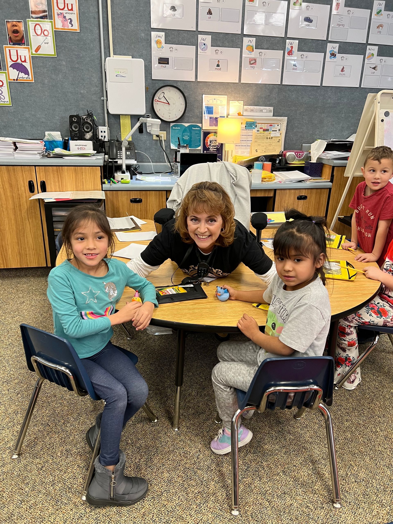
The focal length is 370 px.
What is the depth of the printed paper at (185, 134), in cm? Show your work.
Opposite edges: (170, 136), (201, 136)
Physical span ≈ 29.0 cm
Apparent span = 201 - 170 = 31 px
Depth = focal length * physical span / apparent span = 370 * 29.0 / 31 = 346.1 cm
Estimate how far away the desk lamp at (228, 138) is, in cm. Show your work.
Opposite edges: (229, 117), (227, 161)
Physical span ≈ 37.1 cm
Apparent span = sqrt((229 - 227)^2 + (161 - 117)^2) = 44 px
Depth = focal length * physical span / apparent span = 370 * 37.1 / 44 = 312.0 cm
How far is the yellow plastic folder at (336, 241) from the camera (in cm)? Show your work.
Opposite edges: (325, 238), (345, 238)
Physical span ≈ 11.3 cm
Apparent span = 345 - 325 = 20 px
Depth = focal length * physical span / apparent span = 370 * 11.3 / 20 = 209.1 cm
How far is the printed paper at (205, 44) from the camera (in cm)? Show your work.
Opposite edges: (204, 35), (204, 54)
Physical span ≈ 16.6 cm
Apparent span = 54 - 35 = 19 px
Depth = focal length * physical span / apparent span = 370 * 16.6 / 19 = 323.3 cm
